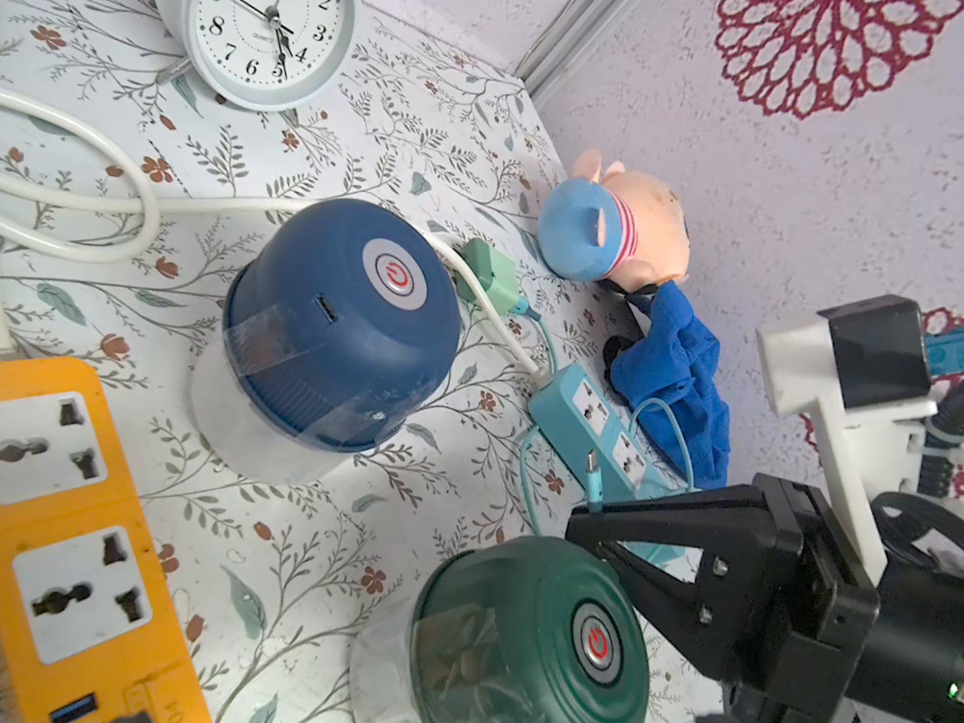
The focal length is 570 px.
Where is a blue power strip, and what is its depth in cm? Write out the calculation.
Pixel: (574, 415)
Opposite edges: (569, 469), (627, 425)
Size in the image = sqrt((627 - 569)^2 + (469 - 425)^2) = 73 px
Actual size ≈ 5.7 cm
Distance = focal length * actual size / size in the image = 570 * 5.7 / 73 = 44.5 cm
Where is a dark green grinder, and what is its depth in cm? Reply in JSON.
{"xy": [501, 673], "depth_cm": 19.1}
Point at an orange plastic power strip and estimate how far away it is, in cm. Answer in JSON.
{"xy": [98, 663], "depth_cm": 17.9}
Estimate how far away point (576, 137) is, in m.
0.719
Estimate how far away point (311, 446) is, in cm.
23.2
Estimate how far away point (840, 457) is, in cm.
19.0
